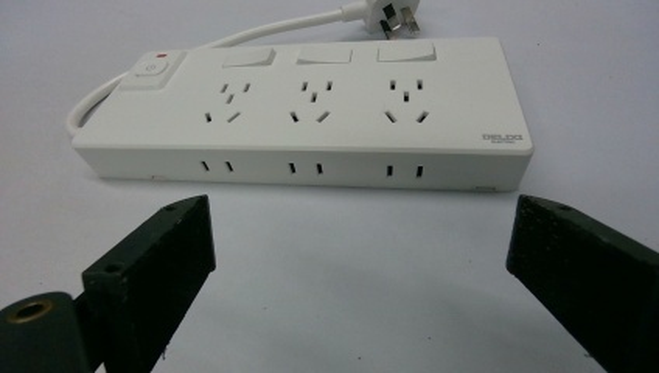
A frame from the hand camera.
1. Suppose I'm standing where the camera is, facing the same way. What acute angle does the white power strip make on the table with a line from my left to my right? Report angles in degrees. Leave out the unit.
7
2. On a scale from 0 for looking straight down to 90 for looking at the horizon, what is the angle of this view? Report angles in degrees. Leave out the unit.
38
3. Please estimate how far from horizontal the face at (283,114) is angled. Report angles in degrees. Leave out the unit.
1
